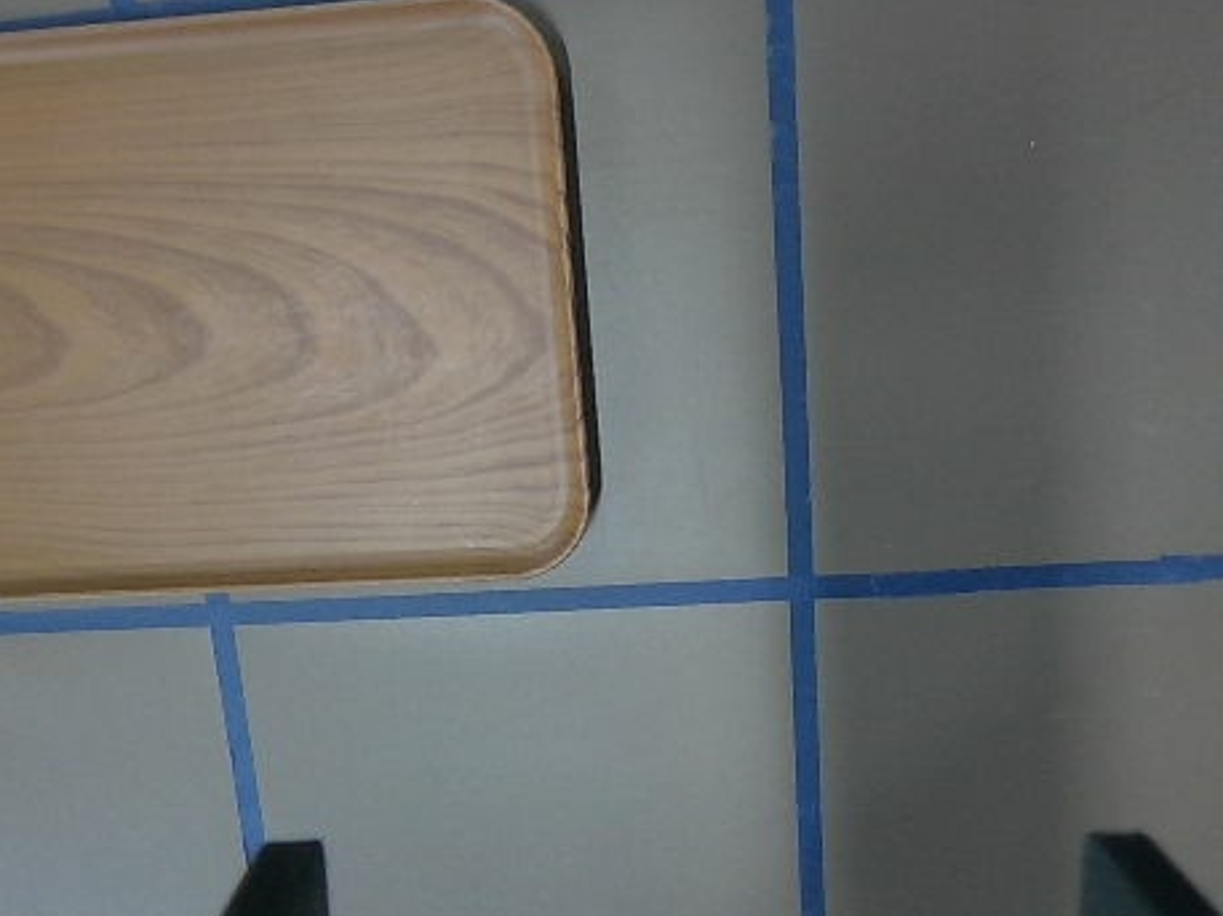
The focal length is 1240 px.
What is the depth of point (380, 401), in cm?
47.5
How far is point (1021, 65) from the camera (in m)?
0.46
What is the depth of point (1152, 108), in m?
0.46
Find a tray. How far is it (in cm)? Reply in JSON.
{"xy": [180, 300], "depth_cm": 46.5}
